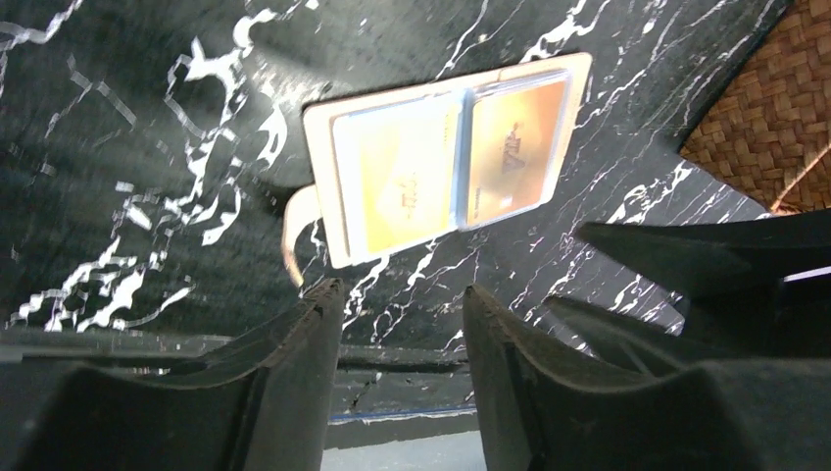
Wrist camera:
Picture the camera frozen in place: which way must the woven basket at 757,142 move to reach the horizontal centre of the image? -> left
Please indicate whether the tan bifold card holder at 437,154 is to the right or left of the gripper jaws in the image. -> right
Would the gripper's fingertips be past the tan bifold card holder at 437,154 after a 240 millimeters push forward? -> yes
